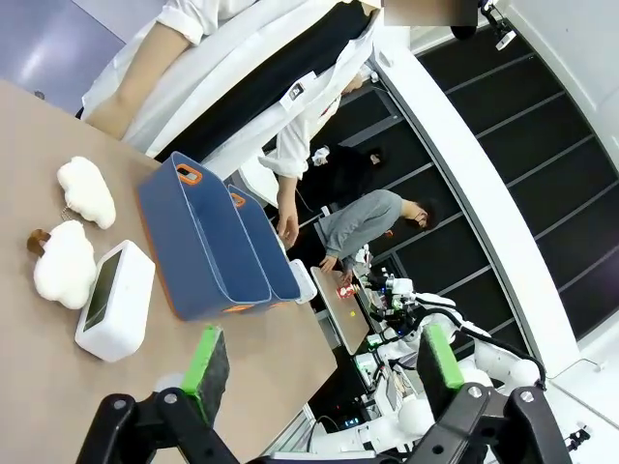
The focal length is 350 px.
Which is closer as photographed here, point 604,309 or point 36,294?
point 36,294

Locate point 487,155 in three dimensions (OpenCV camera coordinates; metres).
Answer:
(2.397, -1.100, 4.190)

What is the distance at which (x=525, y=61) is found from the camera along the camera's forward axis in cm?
405.5

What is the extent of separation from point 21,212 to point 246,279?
0.438 meters

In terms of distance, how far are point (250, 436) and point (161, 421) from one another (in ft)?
1.633

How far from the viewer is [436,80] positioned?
14.763 feet

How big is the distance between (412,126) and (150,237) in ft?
15.558

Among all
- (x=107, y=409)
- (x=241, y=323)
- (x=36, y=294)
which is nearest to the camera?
(x=107, y=409)

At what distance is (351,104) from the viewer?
496.9 cm

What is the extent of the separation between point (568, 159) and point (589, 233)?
1.055 metres

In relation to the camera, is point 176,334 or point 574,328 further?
point 574,328

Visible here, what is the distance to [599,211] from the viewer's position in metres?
3.599

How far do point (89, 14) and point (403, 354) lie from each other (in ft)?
11.739

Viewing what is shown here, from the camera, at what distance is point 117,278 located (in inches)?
12.96

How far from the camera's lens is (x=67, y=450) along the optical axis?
22.1 cm

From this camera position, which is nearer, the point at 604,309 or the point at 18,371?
the point at 18,371

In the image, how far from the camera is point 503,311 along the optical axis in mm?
4188

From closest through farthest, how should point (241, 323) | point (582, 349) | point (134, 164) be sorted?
point (134, 164), point (241, 323), point (582, 349)

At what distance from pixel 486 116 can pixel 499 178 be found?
0.898 metres

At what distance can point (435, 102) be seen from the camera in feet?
14.715

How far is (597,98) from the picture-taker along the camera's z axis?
10.561 feet

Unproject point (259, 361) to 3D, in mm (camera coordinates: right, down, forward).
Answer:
(-99, 250, 674)

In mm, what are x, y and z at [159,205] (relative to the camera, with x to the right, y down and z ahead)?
(-238, -51, 523)
